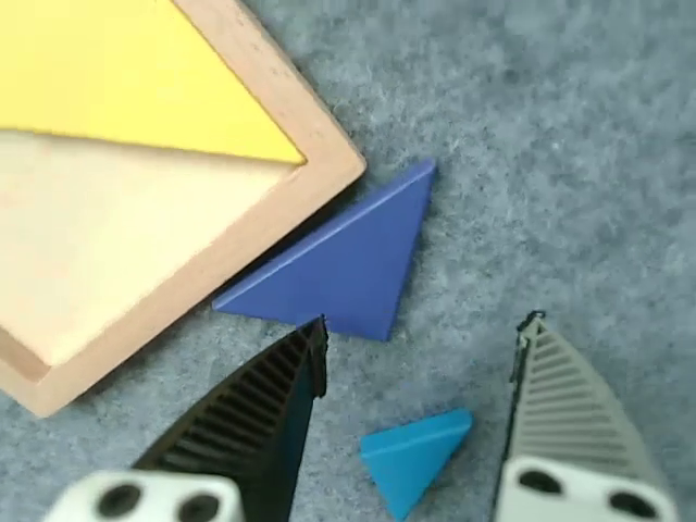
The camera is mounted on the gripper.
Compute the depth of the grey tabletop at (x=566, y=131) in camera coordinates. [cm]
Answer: I'd estimate 11.2 cm.
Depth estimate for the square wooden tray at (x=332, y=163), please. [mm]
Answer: It's roughly 109 mm from the lens.
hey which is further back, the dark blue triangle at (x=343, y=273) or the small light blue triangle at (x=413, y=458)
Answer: Probably the small light blue triangle.
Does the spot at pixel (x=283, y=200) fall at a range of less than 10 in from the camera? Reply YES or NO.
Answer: YES
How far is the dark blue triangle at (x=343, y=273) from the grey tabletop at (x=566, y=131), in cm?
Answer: Around 6.1 cm.
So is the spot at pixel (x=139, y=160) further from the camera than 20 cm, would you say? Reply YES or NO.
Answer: NO
